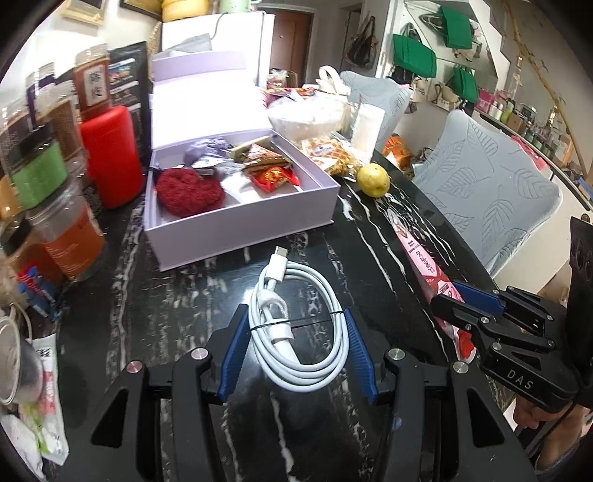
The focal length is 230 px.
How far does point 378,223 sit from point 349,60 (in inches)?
91.45

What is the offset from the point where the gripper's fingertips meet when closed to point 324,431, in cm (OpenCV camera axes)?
(2.3, 10.7, 0.5)

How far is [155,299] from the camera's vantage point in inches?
7.75

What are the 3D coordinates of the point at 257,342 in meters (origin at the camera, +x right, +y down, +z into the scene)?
(-0.017, 0.042, 0.097)

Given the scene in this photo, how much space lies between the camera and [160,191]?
248mm

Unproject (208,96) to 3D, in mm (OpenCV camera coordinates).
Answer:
(-174, -312, 357)

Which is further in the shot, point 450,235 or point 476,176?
point 476,176

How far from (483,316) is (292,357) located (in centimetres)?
13.1

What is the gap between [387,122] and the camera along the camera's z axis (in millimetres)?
605

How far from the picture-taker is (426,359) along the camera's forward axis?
0.181 metres

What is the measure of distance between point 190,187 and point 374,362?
265mm

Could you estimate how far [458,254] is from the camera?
0.964ft

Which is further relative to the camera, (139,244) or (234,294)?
(139,244)

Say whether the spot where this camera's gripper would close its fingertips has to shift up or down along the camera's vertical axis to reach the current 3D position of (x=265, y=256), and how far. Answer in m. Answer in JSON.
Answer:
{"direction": "up", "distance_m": 0.029}

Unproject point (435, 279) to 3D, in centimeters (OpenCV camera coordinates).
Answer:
(11.5, 2.3, 16.0)

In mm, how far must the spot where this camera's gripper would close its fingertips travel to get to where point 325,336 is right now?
83

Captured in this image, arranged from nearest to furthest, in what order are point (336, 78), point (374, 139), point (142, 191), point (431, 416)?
point (431, 416) < point (142, 191) < point (374, 139) < point (336, 78)

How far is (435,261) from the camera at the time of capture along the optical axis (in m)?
0.276

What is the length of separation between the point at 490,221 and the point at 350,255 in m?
0.469

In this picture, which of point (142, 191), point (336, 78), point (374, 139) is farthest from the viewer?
point (336, 78)

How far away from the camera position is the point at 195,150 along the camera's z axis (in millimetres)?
303

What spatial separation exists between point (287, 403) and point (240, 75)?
0.589m

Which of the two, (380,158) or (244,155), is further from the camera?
(380,158)

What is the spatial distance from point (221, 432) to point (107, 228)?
30.7 cm

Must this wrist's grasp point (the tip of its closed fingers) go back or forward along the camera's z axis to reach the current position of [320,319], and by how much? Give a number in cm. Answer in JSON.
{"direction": "forward", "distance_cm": 7.6}

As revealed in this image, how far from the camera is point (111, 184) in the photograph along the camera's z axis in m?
0.248

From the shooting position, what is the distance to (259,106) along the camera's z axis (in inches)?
15.23
